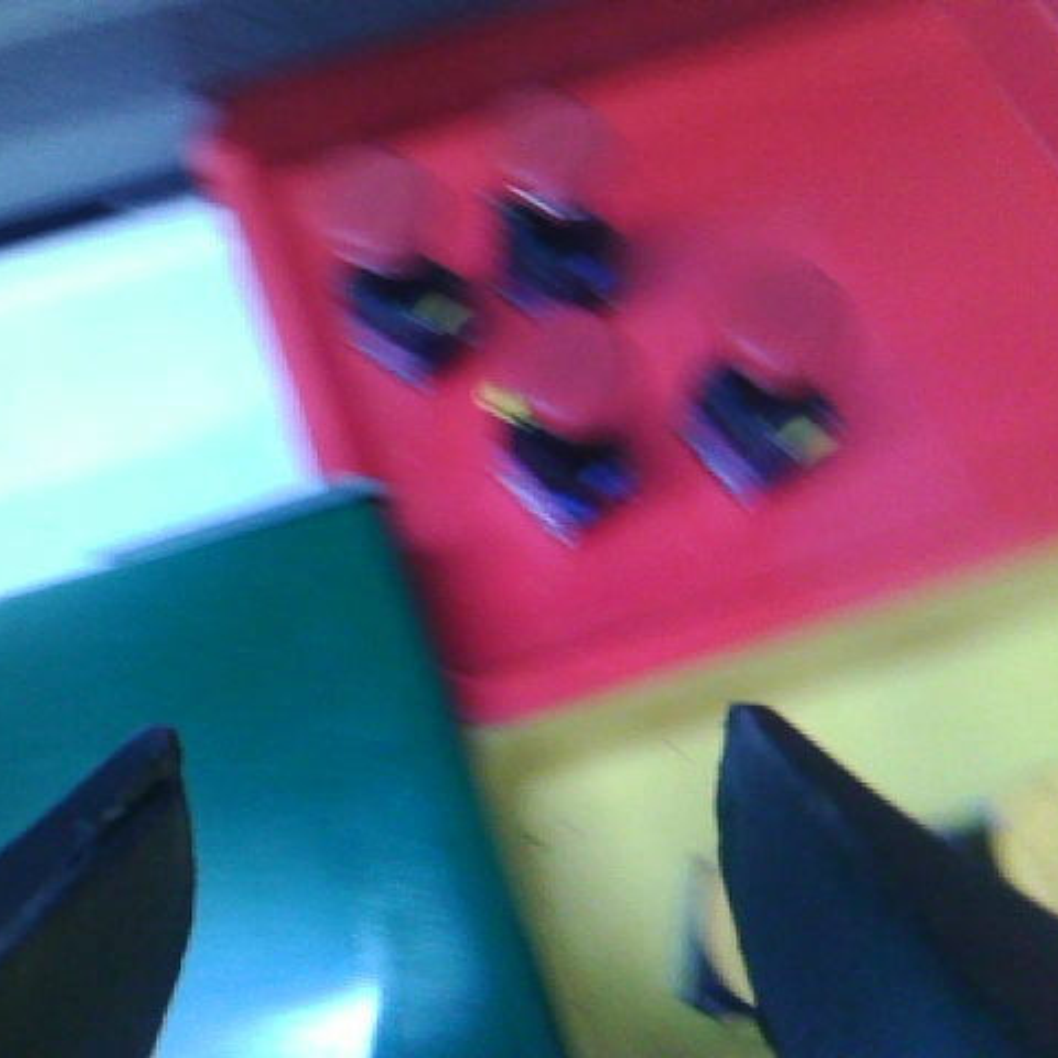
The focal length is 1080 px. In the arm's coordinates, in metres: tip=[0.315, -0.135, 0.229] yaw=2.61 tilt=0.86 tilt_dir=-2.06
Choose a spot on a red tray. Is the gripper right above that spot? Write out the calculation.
Red tray: at (951, 153)
Spot straight below the gripper: (508, 958)
Gap right in the image ≈ 0.180 m
Gap up in the image ≈ 0.287 m
Image right, in the arm's axes = (cos(yaw), sin(yaw)) = (cos(2.61), sin(2.61)) = (-0.862, 0.507)
Image up, in the arm's axes = (-sin(yaw), cos(yaw)) = (-0.507, -0.862)
Move = gap right × image right + gap up × image up = 0.180 × (-0.862, 0.507) + 0.287 × (-0.507, -0.862) = (-0.301, -0.156) m
Target = tip + move = (0.315, -0.135) + (-0.301, -0.156) = (0.014, -0.291) m
Distance to move = √((-0.301)² + (-0.156)²) = 0.339 m
Lined up (within 0.02 m)? 0.339 ≥ 0.02, so no
